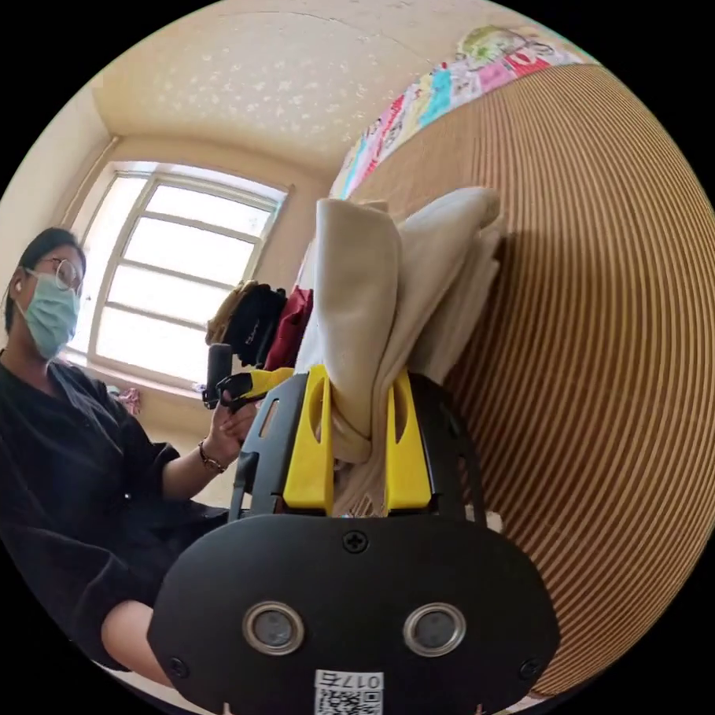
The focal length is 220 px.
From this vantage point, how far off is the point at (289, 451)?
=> 0.070m.
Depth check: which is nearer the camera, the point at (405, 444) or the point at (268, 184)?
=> The point at (405, 444).
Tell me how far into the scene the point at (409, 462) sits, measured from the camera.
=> 0.067m.
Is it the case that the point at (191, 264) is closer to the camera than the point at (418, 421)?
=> No.
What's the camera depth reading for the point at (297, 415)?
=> 0.083m.
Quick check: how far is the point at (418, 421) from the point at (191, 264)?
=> 2.212m.
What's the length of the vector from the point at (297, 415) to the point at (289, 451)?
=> 0.016m.
